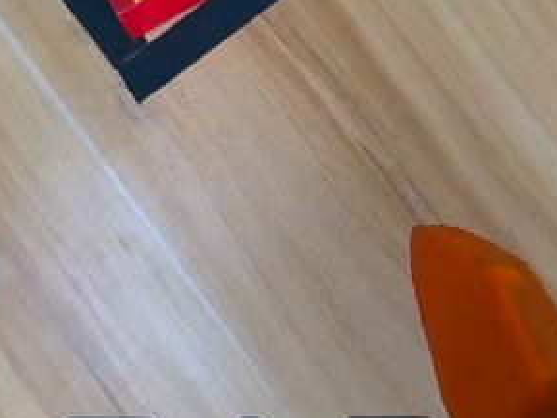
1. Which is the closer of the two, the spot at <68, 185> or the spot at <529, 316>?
The spot at <529, 316> is closer to the camera.
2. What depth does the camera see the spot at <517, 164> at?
34.1 cm or so.
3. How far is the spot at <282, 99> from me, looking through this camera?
34.0 cm, roughly.
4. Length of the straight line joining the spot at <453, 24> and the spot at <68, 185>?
I'd say 18.5 cm.
